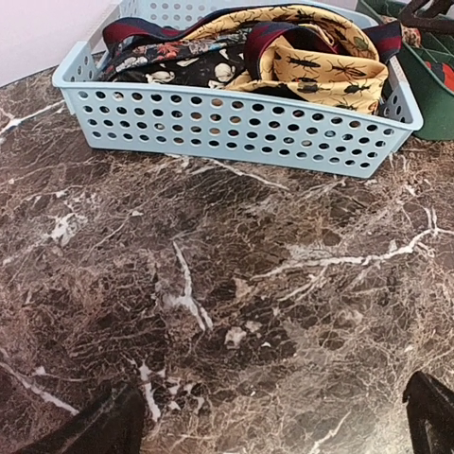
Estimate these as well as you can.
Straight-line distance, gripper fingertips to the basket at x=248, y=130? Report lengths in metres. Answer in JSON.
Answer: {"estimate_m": 0.201}
